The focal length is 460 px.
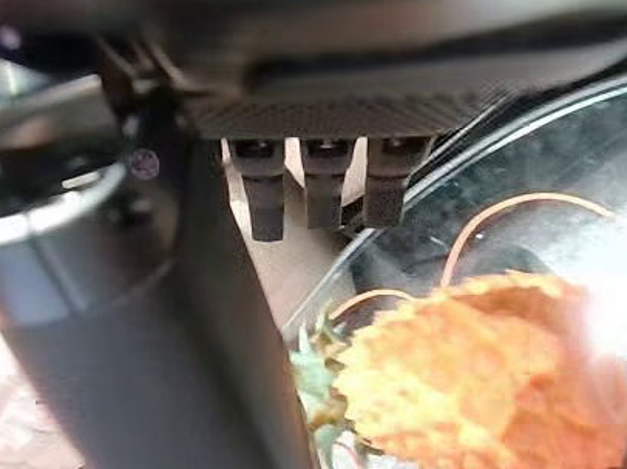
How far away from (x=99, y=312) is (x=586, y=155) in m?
0.30

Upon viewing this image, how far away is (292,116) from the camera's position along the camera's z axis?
0.07 metres

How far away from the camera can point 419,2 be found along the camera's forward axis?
0.04 m

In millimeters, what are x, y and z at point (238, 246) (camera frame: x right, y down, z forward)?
(-10, 2, 61)

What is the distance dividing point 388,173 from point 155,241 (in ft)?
0.29

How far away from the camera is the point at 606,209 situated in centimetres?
25.7

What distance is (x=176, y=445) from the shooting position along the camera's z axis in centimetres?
5.4

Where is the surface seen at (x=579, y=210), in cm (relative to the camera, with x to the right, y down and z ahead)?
(14.5, -1.3, 26.7)

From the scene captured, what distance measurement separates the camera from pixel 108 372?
0.05 metres

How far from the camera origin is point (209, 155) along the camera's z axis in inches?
2.38

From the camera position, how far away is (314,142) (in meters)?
0.11

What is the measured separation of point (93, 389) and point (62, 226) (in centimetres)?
1.9

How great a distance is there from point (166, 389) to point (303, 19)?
0.135ft

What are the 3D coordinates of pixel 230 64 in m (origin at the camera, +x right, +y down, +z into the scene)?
(-0.009, -0.018, 0.051)

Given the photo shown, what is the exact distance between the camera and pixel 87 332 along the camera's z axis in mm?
45

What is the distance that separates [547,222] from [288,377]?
0.825 feet

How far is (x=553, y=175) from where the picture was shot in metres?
0.29
